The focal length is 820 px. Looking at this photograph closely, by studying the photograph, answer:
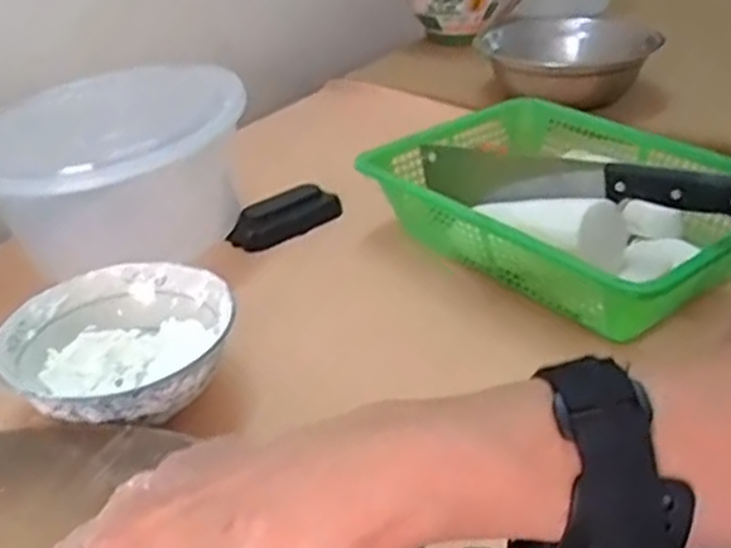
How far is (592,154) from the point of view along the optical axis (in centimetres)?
75.8

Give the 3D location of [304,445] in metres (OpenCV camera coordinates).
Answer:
(-0.018, 0.052, 0.248)

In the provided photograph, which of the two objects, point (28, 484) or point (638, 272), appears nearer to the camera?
point (28, 484)

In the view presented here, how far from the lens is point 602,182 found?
1.940 feet

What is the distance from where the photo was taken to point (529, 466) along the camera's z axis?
23.6 cm

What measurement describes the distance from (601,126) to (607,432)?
0.567 m

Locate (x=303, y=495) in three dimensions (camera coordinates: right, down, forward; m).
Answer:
(-0.018, 0.063, 0.236)

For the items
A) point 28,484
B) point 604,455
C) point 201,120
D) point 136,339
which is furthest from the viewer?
point 201,120

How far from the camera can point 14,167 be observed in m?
0.630

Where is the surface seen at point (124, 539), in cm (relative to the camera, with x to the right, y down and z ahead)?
(-7.1, 7.8, 24.3)

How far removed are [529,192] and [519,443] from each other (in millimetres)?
438

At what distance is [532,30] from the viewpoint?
1002mm

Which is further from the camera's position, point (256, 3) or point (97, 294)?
point (256, 3)

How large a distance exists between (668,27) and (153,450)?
186.9 cm

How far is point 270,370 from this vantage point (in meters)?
0.659

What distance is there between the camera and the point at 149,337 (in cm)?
57.8

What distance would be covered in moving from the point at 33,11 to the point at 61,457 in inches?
22.56

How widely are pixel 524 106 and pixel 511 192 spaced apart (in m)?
0.170

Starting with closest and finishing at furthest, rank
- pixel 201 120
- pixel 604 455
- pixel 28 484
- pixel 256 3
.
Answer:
pixel 604 455 → pixel 28 484 → pixel 201 120 → pixel 256 3

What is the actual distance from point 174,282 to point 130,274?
0.033 meters

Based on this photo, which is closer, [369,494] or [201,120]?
[369,494]

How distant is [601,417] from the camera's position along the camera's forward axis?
23.8 centimetres

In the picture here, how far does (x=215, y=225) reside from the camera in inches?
28.98
